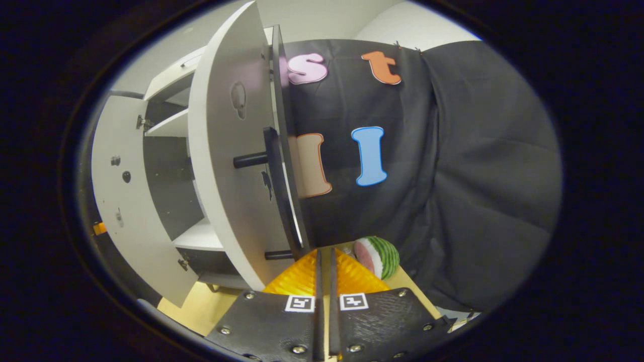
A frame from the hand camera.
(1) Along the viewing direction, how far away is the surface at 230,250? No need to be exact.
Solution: roughly 7 cm
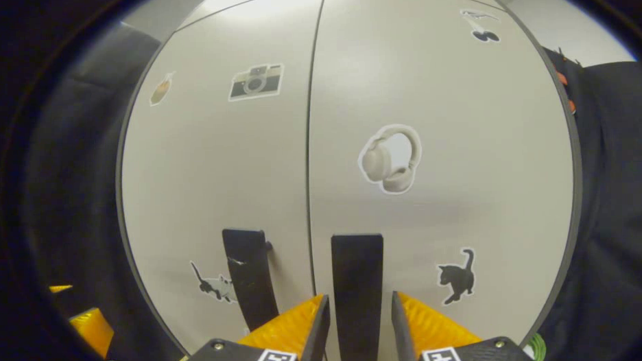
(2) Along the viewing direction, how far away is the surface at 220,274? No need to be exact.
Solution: roughly 14 cm
